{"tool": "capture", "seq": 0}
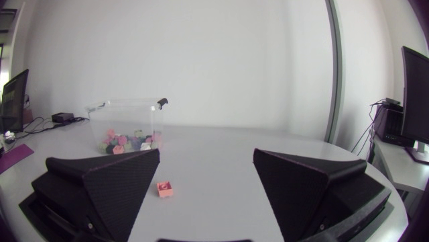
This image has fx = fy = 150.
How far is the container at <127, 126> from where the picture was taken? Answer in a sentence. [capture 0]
The picture puts the container at <127, 126> at a depth of 425 millimetres.
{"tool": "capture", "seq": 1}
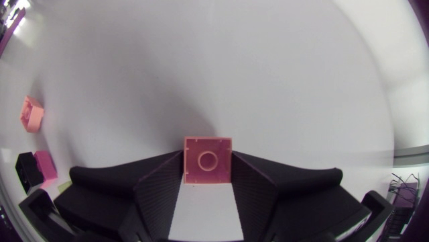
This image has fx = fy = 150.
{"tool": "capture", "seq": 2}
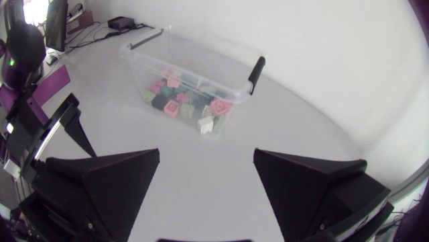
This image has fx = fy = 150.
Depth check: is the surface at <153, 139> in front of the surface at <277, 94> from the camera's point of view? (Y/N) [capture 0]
Y
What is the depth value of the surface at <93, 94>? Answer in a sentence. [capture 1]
The surface at <93, 94> is at a depth of 111 millimetres.
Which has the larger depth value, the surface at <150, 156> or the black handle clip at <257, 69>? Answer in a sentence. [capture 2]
Between the surface at <150, 156> and the black handle clip at <257, 69>, the more distant from the lens is the black handle clip at <257, 69>.
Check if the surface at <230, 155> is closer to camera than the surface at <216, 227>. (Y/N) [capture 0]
N
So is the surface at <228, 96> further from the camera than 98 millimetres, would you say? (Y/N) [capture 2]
Y
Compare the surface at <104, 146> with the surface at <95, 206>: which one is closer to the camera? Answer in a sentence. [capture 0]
Out of the surface at <104, 146> and the surface at <95, 206>, closest to the camera is the surface at <95, 206>.
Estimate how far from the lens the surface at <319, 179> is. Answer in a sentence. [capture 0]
The distance between the lens and the surface at <319, 179> is 40 millimetres.
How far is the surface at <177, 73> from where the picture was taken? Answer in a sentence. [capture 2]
From the lens, the surface at <177, 73> is about 230 millimetres away.
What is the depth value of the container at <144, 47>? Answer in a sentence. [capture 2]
The camera is separated from the container at <144, 47> by 335 millimetres.
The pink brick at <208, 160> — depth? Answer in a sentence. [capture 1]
The depth at the pink brick at <208, 160> is 93 millimetres.
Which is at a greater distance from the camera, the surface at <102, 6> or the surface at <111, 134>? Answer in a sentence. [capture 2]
Between the surface at <102, 6> and the surface at <111, 134>, the object deeper in the scene is the surface at <102, 6>.
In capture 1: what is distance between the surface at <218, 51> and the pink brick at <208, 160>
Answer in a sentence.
The Euclidean distance from the surface at <218, 51> to the pink brick at <208, 160> measures 97 millimetres.
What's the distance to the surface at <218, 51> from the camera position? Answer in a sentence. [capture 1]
From the lens, the surface at <218, 51> is about 135 millimetres away.
